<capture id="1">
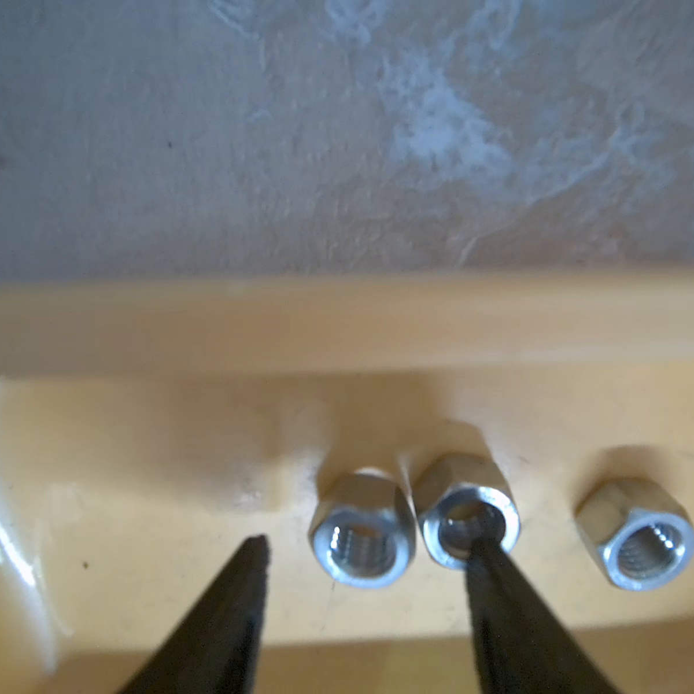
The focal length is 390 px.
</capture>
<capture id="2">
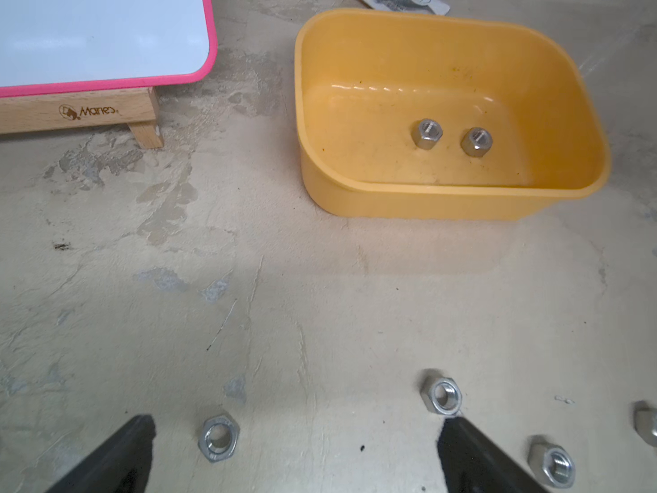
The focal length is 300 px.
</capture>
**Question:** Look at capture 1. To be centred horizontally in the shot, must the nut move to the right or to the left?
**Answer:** left

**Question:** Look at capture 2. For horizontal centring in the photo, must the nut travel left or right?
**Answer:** right

